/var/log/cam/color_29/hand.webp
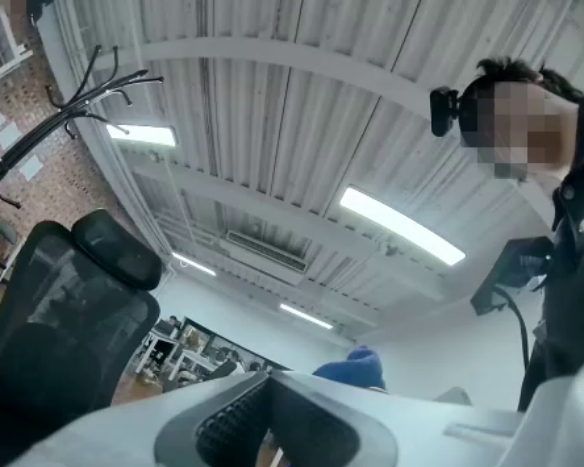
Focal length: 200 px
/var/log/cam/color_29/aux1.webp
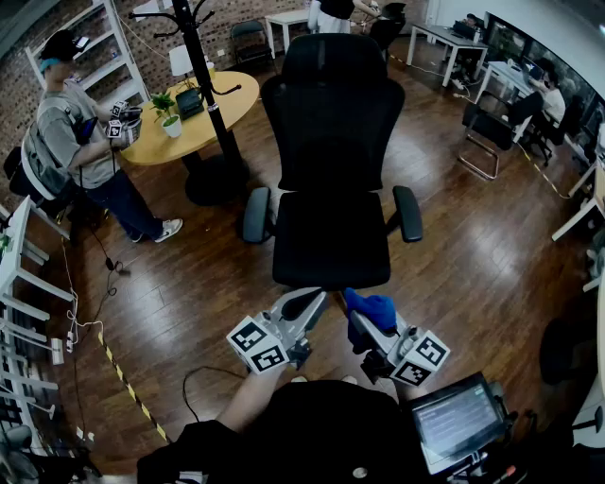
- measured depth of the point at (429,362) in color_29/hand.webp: 1.95 m
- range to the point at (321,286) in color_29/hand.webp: 3.62 m
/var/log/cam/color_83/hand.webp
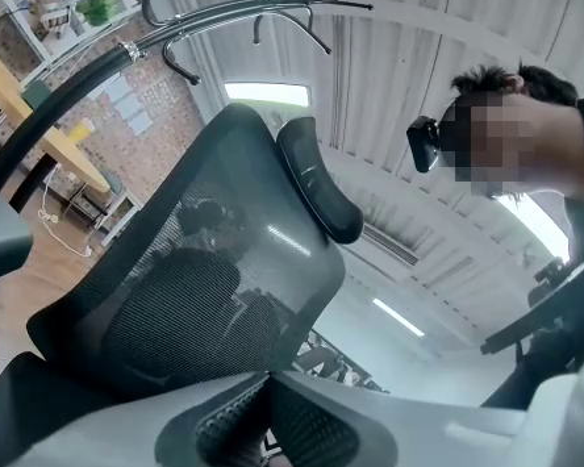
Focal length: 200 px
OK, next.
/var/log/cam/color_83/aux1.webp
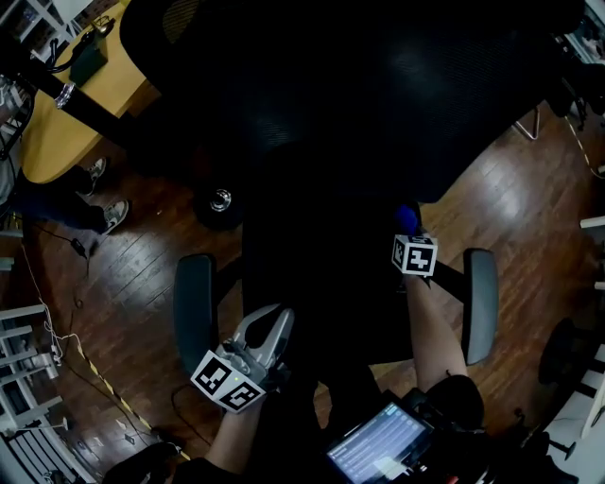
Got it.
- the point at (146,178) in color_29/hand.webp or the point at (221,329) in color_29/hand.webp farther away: The point at (221,329) in color_29/hand.webp
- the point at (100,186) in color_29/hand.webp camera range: 2.37 m
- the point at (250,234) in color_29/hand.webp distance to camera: 3.24 m
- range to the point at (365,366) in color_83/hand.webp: 3.41 m
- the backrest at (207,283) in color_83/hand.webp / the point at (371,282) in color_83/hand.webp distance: 3.78 m
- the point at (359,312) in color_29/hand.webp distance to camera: 3.43 m
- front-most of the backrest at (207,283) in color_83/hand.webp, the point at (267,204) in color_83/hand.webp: The backrest at (207,283) in color_83/hand.webp
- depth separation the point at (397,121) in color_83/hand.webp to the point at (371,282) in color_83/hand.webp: 1.82 m
